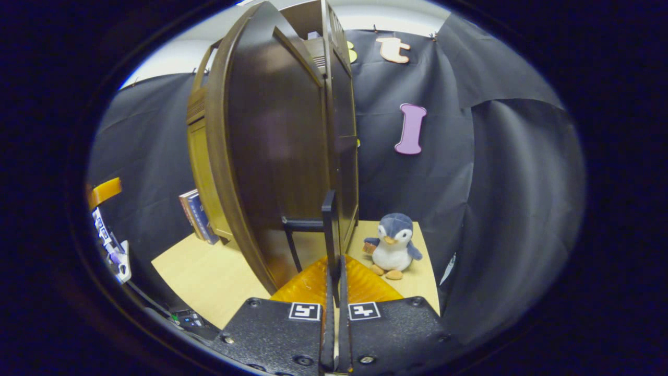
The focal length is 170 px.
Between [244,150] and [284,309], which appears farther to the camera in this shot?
[244,150]

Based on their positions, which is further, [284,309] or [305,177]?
[305,177]

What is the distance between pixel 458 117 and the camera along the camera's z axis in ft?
2.027

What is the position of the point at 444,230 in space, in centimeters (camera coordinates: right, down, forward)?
(63.5, 25.3, 79.6)

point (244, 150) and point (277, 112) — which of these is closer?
point (244, 150)

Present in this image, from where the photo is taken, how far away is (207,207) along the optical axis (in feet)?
1.725

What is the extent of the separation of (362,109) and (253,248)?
2.750 ft

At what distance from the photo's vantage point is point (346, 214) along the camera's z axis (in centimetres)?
45.9

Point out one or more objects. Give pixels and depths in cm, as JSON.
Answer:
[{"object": "door", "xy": [276, 156], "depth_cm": 14.1}, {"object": "plush penguin", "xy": [392, 246], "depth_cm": 41.6}]

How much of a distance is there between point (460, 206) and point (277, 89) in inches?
38.52

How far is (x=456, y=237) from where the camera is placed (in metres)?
0.760

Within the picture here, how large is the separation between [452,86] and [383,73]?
413mm

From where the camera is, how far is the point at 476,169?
0.590 meters

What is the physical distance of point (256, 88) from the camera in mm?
96

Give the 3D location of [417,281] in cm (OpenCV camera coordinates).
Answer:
(25.1, 30.9, 39.3)

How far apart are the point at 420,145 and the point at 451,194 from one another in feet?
1.119

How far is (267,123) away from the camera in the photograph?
0.122m

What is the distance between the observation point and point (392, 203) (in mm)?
870
